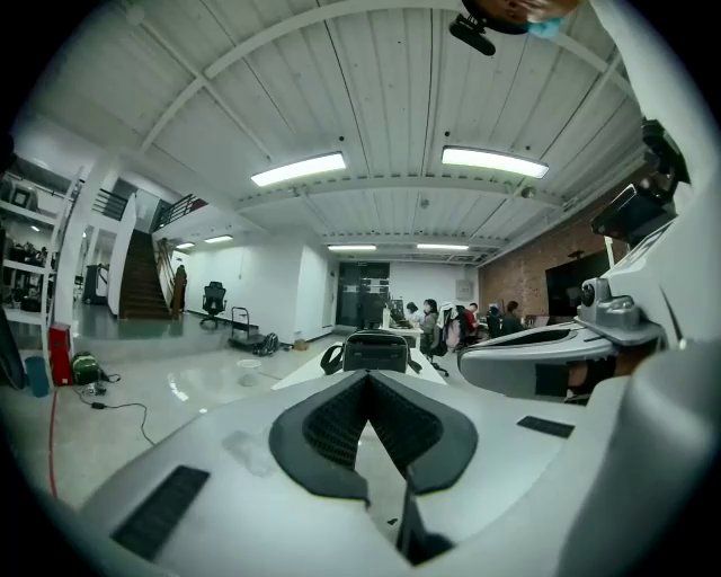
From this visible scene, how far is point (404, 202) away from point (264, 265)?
3.424 m

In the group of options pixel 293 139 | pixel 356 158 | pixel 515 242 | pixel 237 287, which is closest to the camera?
pixel 293 139

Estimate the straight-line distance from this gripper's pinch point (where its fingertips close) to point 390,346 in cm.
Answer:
54.8

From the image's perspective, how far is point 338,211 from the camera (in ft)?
10.413

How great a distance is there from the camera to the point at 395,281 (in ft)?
16.956

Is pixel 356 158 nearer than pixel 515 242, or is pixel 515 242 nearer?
pixel 356 158

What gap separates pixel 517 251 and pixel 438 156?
9.798 feet

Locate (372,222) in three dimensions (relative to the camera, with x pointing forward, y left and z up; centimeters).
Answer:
(358.3, -19.2, 143.0)

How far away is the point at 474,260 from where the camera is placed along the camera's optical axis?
182.05 inches

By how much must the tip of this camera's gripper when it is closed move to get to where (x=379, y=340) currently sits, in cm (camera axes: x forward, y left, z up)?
(52.2, -5.1, -15.1)

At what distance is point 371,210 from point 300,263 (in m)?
1.887

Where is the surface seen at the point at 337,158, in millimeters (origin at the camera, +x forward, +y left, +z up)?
(1408, 254, 1259)

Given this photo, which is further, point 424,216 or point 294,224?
point 294,224

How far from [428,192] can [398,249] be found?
2349 mm

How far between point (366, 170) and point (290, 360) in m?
3.220

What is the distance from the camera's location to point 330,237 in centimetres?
437.3

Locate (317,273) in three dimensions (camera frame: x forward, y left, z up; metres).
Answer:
(4.379, 1.225, 0.380)

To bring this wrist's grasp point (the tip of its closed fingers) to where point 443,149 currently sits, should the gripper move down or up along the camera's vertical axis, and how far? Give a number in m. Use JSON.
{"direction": "up", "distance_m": 1.337}

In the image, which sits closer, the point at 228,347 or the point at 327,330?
the point at 228,347

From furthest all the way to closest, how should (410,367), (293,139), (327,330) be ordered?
(327,330) > (293,139) > (410,367)

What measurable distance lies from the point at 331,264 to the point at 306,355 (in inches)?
117.79

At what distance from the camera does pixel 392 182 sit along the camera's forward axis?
6.915 ft

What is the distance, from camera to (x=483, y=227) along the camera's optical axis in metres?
2.991

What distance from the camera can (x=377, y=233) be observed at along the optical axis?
413.7cm

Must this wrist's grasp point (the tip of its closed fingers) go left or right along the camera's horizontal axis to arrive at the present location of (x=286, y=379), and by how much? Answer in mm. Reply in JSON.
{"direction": "left", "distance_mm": 289}

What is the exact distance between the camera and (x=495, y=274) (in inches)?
154.43

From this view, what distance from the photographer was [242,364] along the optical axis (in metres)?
1.705
